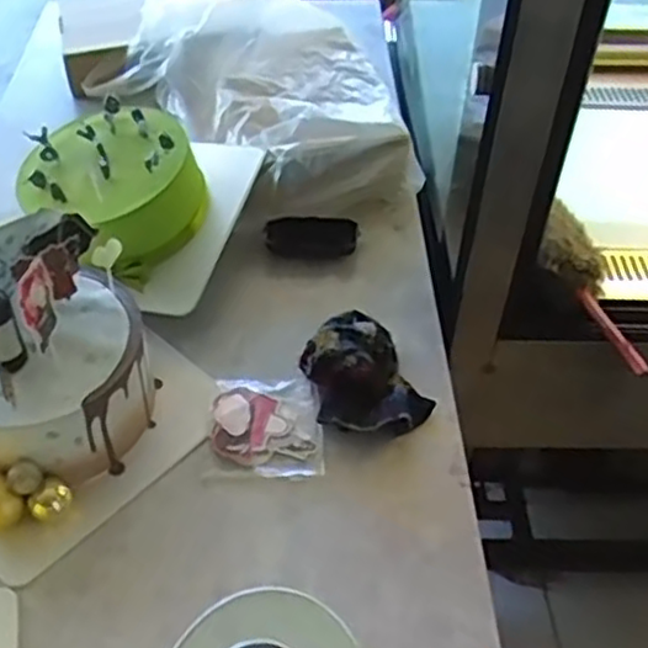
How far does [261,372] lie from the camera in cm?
84.3

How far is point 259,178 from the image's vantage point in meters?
0.960

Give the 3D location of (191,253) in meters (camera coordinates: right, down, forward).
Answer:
(-0.151, -0.081, 0.910)

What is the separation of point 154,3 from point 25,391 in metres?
0.636

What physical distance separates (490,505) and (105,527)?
0.807 m

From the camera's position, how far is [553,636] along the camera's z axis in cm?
138.5

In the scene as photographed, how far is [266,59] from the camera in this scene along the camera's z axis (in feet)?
3.537

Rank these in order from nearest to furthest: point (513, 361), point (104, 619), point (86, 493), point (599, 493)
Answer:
point (104, 619) < point (86, 493) < point (513, 361) < point (599, 493)

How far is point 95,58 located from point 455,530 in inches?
33.53

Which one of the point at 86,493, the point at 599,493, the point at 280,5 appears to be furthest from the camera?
the point at 599,493

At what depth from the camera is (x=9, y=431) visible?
2.182 feet

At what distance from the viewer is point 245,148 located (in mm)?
970

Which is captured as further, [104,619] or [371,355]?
[371,355]

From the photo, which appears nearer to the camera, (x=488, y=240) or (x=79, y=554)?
(x=79, y=554)

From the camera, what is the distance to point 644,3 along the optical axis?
1.359 m

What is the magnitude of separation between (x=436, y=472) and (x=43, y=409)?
0.356 meters

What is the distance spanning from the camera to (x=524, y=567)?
1.363m

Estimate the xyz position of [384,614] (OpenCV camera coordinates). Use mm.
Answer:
(49, 234, 666)

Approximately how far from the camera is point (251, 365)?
0.849 meters

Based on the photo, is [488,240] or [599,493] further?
[599,493]

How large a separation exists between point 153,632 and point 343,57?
78.1cm

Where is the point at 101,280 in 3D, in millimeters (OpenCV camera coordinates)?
(-212, -42, 760)

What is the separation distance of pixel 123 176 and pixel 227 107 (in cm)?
23.7
